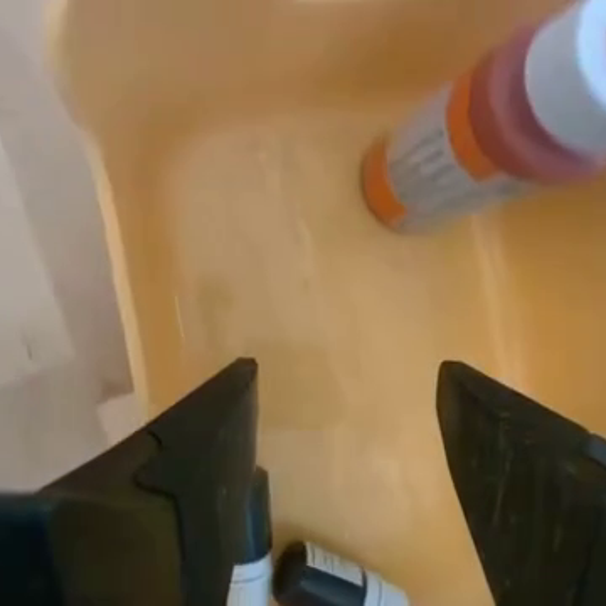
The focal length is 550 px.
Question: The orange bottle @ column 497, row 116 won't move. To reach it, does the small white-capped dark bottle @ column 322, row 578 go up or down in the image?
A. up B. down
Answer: A. up

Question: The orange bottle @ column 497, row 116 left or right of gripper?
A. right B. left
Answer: A. right

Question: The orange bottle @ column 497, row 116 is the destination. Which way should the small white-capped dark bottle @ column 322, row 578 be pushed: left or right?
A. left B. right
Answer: B. right

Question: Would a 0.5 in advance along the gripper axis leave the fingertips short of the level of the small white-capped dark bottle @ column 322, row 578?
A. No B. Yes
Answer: B. Yes

